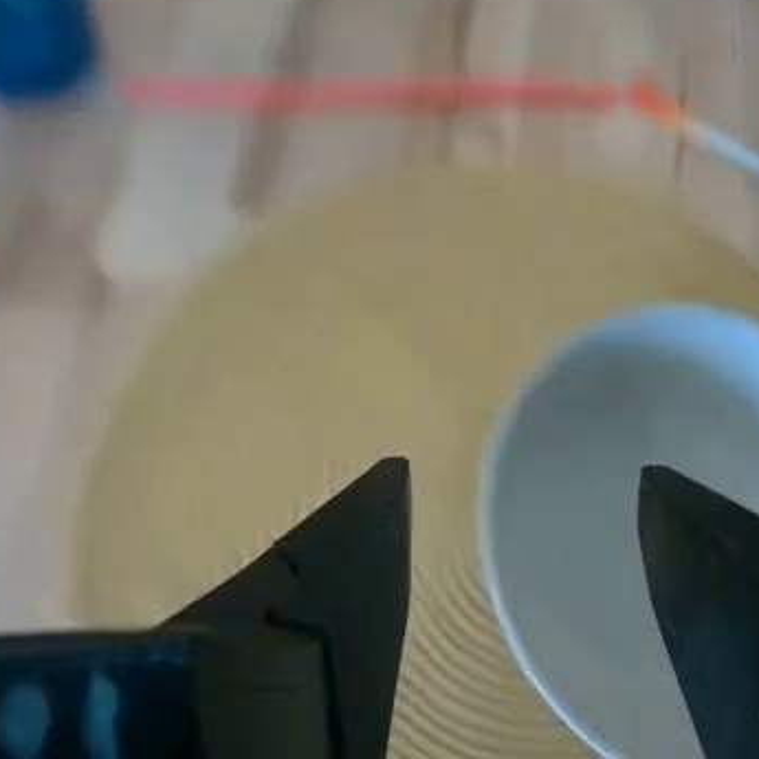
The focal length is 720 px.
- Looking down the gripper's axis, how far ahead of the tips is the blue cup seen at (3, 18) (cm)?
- 21.7 centimetres
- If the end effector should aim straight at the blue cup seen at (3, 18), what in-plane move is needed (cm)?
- 19.9 centimetres left; 9.1 centimetres up
